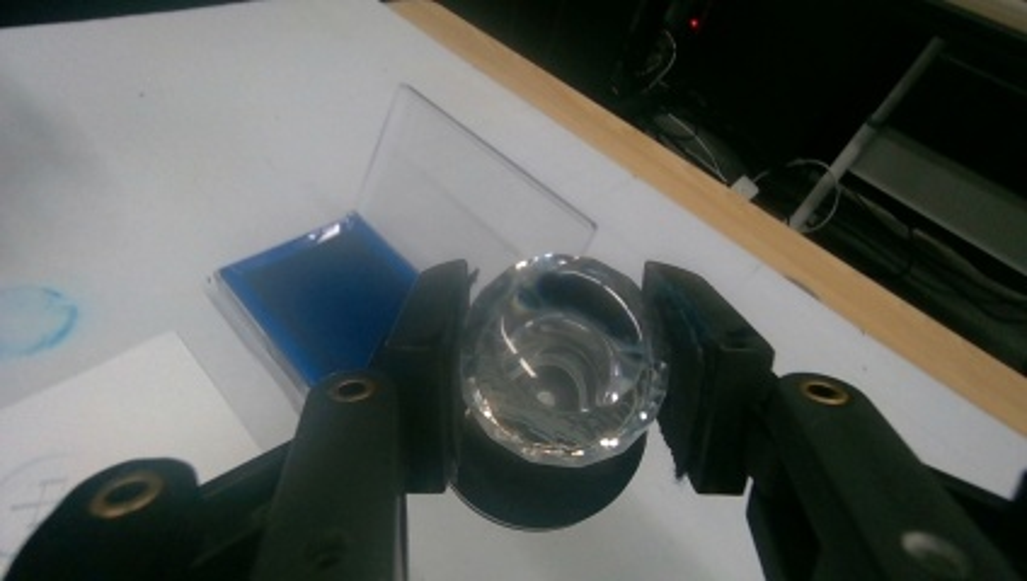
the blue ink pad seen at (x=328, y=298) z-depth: 10.8 in
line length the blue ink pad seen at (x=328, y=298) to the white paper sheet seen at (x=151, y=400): 3.5 in
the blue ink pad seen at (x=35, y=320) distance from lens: 9.8 in
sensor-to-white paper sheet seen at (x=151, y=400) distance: 9.2 in
